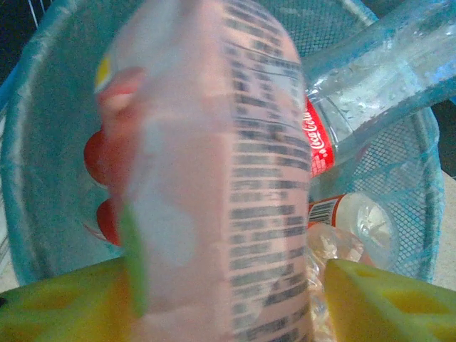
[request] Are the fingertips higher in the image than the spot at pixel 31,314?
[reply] yes
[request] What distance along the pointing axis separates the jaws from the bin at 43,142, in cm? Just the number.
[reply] 3.1
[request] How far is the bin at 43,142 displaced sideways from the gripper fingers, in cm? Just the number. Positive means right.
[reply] -7.4
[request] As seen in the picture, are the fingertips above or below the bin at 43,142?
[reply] below
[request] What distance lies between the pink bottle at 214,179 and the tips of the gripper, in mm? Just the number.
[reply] 42
